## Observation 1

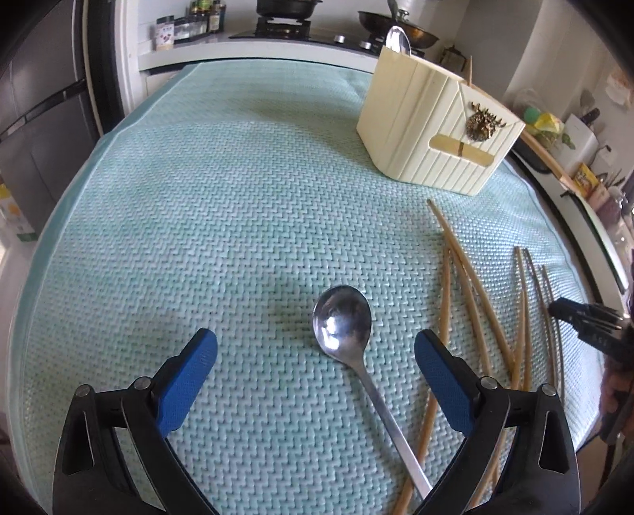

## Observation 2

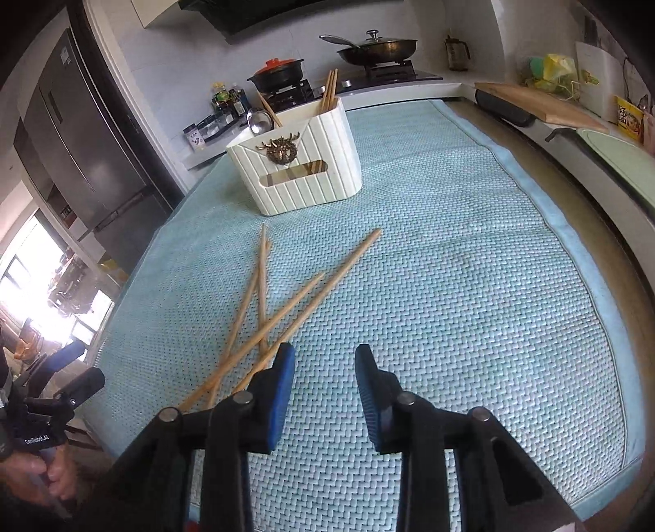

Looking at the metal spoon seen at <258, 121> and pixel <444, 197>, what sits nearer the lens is pixel <444, 197>.
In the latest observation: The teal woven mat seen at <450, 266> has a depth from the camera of 21.7 cm.
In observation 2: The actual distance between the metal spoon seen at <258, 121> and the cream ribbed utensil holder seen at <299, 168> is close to 13.9 cm.
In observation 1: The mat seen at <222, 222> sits 17.2 cm from the camera.
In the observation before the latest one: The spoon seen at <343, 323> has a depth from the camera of 12.6 cm.
